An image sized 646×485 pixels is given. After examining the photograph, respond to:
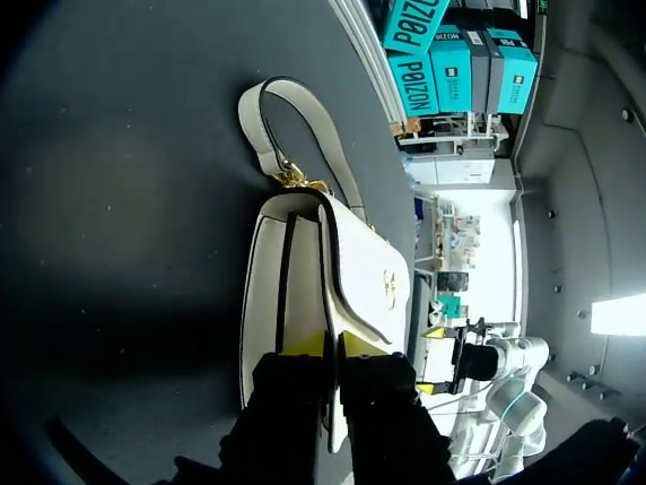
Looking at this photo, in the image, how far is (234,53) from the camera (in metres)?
0.107

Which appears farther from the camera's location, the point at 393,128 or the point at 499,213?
the point at 499,213

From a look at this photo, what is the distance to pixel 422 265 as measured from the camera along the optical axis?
15.462 feet

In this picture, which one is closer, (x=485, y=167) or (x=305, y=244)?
(x=305, y=244)

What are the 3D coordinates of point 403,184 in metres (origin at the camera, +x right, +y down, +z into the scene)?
(0.220, -0.160, 0.618)

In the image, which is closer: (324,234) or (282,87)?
(324,234)

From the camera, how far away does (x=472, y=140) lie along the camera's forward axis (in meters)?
3.469

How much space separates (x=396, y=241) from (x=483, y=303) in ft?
16.826

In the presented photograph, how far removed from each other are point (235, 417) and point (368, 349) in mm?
95

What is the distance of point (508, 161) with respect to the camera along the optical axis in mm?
4128

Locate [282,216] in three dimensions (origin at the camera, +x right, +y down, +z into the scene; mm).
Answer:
(-23, -15, 138)

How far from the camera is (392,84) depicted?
0.716m

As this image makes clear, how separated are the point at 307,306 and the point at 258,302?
3.0 centimetres

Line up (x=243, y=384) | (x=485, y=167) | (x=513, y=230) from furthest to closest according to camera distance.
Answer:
(x=513, y=230), (x=485, y=167), (x=243, y=384)

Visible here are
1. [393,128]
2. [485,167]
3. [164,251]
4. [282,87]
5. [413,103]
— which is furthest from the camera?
[485,167]

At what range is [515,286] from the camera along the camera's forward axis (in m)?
4.041

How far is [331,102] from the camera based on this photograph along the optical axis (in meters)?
0.226

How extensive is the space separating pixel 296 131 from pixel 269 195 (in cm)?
6.3

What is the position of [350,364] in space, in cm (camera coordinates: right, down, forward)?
(1.0, 4.5, 8.0)

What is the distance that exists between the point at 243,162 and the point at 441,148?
454.3cm

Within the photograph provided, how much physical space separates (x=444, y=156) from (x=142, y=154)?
456.2cm

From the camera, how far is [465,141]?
345.8 centimetres

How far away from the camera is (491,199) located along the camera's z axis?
4423 millimetres
